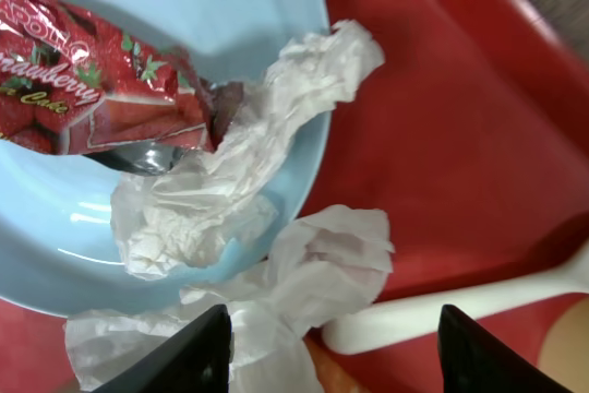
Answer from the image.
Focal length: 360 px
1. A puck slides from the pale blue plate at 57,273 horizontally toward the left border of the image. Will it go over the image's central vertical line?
no
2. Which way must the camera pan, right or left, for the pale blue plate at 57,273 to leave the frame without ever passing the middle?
right
